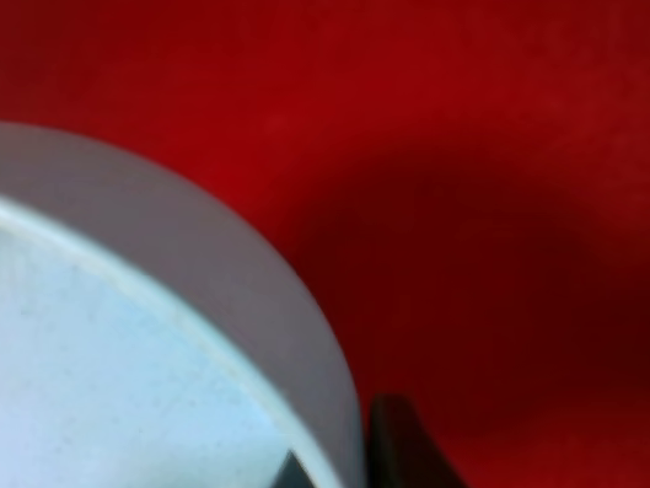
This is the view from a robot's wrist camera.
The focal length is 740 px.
What's the camera's distance to the surface at <368, 462>? A rough figure will do.
The camera is 10 cm from the surface at <368, 462>.
Going by depth from the camera, is the surface at <108, 443> the nearer one relative to the surface at <621, 295>? (Y/N)
Y
If I'm looking through this camera, how far away is the surface at <463, 256>? A rough figure will do.
I'd say 26 cm.
What's the camera's distance to the surface at <446, 199>? A rough figure will do.
26 cm or so.
Estimate depth: the surface at <467, 278>. A rough figure will do.
It's about 27 cm away.
